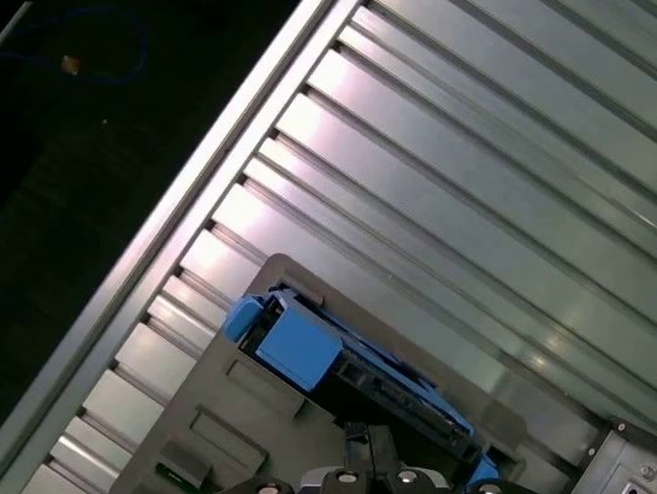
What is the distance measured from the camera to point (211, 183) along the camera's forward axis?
1.131ft

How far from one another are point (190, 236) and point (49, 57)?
1.133 meters

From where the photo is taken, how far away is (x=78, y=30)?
119.2cm

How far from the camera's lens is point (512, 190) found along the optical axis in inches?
13.47

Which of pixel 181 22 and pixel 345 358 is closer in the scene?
pixel 345 358

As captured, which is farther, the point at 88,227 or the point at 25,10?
the point at 88,227

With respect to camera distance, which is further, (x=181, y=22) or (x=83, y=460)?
(x=181, y=22)

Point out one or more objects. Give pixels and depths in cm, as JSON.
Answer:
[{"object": "plate", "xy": [220, 422], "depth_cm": 32.1}, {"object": "worktop", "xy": [496, 176], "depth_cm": 34.3}, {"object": "disk", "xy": [305, 345], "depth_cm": 17.9}]

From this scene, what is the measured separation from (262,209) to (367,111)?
10.3 cm

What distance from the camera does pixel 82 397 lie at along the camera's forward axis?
335 millimetres

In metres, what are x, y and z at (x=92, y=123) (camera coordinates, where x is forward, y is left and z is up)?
(1.181, 0.581, 0.303)

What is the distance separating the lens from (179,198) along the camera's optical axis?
1.117ft

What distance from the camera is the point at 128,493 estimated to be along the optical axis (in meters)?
0.316

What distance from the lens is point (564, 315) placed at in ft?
1.106

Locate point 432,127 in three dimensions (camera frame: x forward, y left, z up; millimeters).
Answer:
(345, -76, 87)

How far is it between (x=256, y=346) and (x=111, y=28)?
4.187 ft

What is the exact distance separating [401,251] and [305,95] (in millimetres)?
132

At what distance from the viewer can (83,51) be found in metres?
1.190
